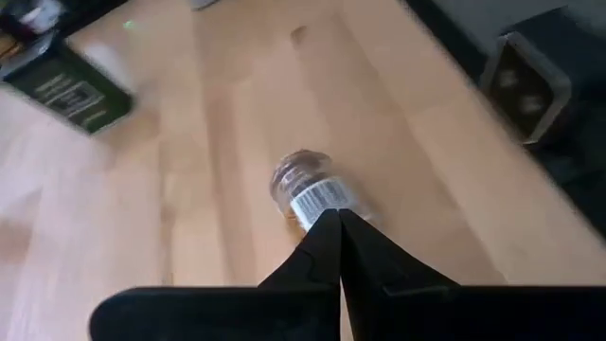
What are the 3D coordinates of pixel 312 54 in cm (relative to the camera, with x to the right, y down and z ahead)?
(0.6, -9.9, 25.5)

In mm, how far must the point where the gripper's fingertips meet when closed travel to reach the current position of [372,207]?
73

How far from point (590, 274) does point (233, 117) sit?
23.5 centimetres

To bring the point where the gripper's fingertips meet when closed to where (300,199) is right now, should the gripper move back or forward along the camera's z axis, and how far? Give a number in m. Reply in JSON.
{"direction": "forward", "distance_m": 0.038}

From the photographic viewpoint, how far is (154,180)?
249 mm

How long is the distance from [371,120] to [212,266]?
0.140 metres

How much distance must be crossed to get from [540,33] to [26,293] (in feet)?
1.224

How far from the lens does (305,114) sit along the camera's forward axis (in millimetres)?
227

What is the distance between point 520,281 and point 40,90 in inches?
14.39

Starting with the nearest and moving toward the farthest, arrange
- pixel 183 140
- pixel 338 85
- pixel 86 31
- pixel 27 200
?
1. pixel 338 85
2. pixel 183 140
3. pixel 27 200
4. pixel 86 31

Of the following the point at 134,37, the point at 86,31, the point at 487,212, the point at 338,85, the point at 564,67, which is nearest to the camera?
the point at 564,67

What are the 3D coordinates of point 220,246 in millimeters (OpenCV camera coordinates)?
(-55, 48, 199)

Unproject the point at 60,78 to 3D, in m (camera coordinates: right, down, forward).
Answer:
(-0.206, -0.080, 0.255)

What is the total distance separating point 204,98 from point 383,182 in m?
0.182

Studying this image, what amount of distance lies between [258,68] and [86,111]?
0.170 m

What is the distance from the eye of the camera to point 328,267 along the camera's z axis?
6.5 cm

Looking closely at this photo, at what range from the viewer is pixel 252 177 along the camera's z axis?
21.6cm

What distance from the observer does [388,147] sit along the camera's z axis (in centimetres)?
19.1

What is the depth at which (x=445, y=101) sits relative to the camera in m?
0.193

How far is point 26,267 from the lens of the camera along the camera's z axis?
253 millimetres

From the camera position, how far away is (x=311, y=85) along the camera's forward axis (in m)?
0.238

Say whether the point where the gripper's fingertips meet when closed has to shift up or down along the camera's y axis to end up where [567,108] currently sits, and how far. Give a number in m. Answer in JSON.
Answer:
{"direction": "up", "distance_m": 0.045}

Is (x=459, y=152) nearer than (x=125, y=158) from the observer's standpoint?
Yes

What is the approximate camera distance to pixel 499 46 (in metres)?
0.144

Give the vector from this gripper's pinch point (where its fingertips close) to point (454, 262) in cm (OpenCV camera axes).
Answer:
(6.3, 2.5, 4.0)

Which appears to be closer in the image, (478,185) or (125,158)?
(478,185)

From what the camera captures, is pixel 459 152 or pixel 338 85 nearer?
pixel 459 152
